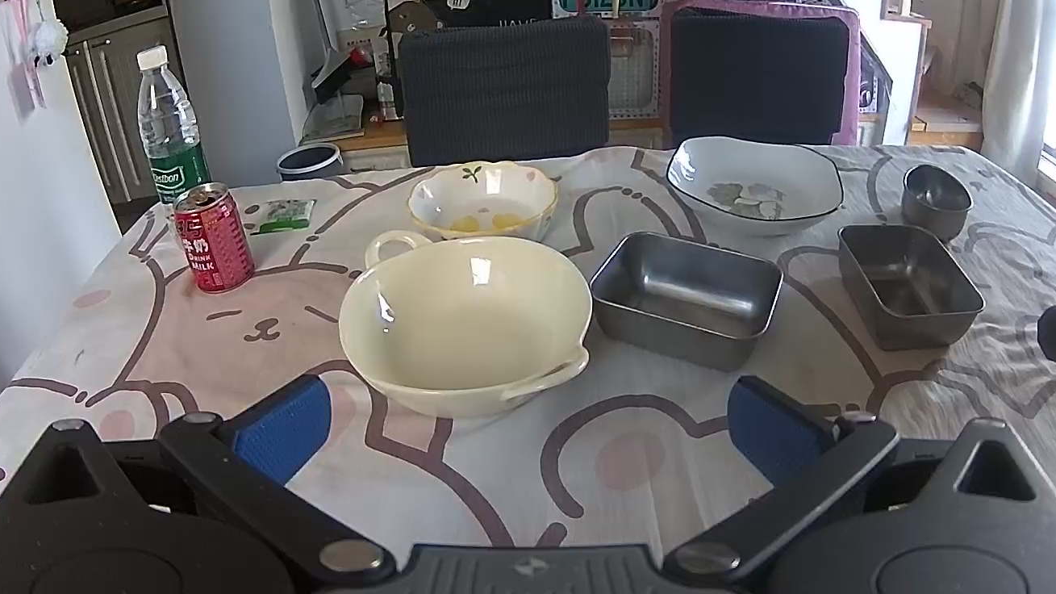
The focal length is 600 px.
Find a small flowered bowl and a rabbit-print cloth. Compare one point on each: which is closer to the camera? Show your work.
Small flowered bowl: pixel (483, 203), depth ≈ 63.7 cm
Rabbit-print cloth: pixel (225, 346), depth ≈ 46.8 cm
Depths: 46.8 < 63.7
Closer: rabbit-print cloth
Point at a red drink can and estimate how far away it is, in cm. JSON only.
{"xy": [213, 237], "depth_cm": 51.4}
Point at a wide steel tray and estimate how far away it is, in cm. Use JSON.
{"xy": [685, 298], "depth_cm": 49.7}
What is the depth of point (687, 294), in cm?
49.8
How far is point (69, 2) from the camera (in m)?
2.138
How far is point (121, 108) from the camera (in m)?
2.108
